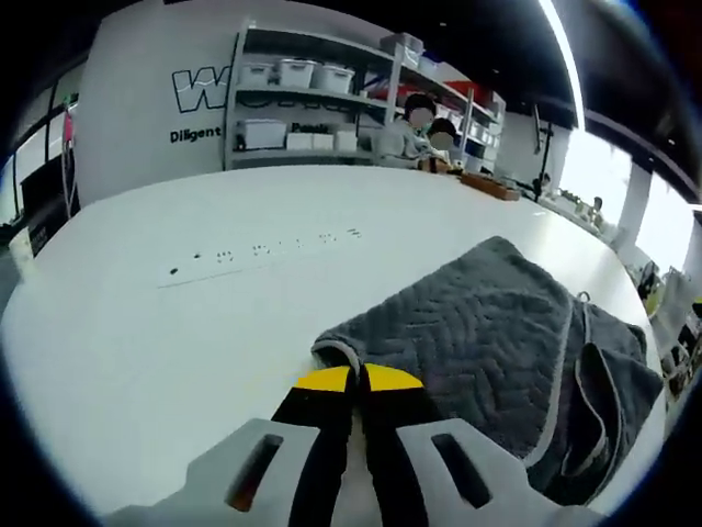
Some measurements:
- Who's farther from the camera here, the surface at x=271, y=94 or the surface at x=403, y=141?
- The surface at x=271, y=94
- Estimate the distance that separates the surface at x=229, y=123 and the surface at x=275, y=315. Round it. Spell it out.
- Seventy-one inches
- What distance separates the surface at x=240, y=193 from the camera? Round it. Spell it out.
- Seventeen inches
- The surface at x=271, y=94 from the surface at x=240, y=193, distance? Round it. Spell it out.
- Seventy-four inches
- Looking at this photo, would you say the surface at x=229, y=123 is nearer to the camera than the surface at x=536, y=343?
- No
